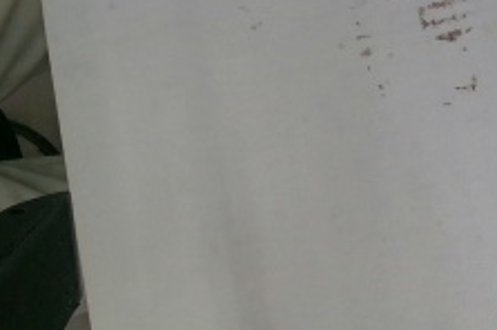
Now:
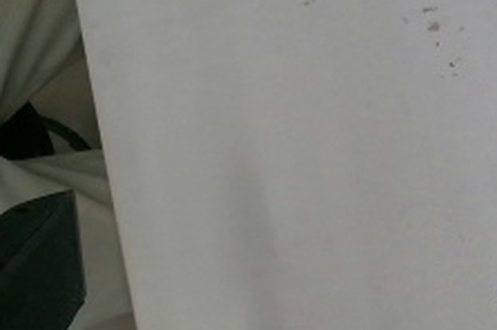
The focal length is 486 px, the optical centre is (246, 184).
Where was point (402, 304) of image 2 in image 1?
[330, 298]
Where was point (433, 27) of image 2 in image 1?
[365, 53]
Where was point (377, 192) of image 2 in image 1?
[311, 199]
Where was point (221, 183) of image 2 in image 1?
[172, 187]
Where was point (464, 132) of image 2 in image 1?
[390, 147]
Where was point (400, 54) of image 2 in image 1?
[335, 76]
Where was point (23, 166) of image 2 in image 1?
out of view
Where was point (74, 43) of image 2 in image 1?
[43, 53]
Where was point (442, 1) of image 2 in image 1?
[374, 30]
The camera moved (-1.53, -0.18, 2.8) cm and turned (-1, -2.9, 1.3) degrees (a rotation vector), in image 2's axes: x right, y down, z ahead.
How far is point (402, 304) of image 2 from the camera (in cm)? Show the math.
Match in image 1: (330, 298)
Lens distortion: small
Corrected for the turn = (330, 298) rotated by (1, 2.9, -1.3) degrees = (358, 288)
Parallax in x = 358 - 402 = -44 px
Pixels from centre = 358 - 246 = 112 px
Depth = (focal length * move right - pixels from centre * move ahead) / parallax = (486 * (-1.53) - 112 * 2.8) / (-44) = (-743.58 - 313.6) / (-44) = -1057.18 / (-44) = 24.0 cm
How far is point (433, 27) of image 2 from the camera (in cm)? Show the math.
Match in image 1: (365, 53)
Lens distortion: small
Corrected for the turn = (365, 53) rotated by (1, 2.9, -1.3) degrees = (389, 39)
Parallax in x = 389 - 433 = -44 px
Pixels from centre = 389 - 246 = 143 px
Depth = (focal length * move right - pixels from centre * move ahead) / parallax = (486 * (-1.53) - 143 * 2.8) / (-44) = (-743.58 - 400.4) / (-44) = -1143.98 / (-44) = 26.0 cm
